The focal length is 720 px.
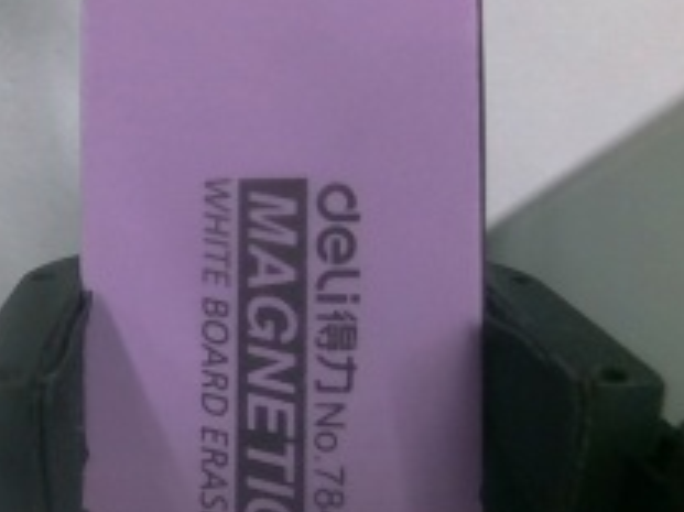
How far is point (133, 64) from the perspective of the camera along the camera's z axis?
7.7 cm

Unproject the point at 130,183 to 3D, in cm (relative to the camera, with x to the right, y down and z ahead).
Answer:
(-2.3, -0.8, 7.6)

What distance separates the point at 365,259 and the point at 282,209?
0.033ft

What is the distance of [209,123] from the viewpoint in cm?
7.7

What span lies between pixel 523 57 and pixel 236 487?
0.181m

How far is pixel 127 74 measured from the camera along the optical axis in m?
0.077

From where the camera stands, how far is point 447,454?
0.077m

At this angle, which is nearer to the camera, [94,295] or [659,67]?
[94,295]

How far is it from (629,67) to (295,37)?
18.6 centimetres

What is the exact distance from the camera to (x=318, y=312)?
0.248 feet

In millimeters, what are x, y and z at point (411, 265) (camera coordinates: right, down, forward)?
(7, 1, 77)

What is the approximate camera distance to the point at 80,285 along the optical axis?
77 mm

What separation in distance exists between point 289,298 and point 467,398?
2.1 cm

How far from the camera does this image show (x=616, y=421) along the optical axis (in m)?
0.069

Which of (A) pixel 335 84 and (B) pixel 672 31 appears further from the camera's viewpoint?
(B) pixel 672 31

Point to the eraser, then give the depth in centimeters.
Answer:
[275, 203], 7.6 centimeters

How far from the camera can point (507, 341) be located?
0.077 meters
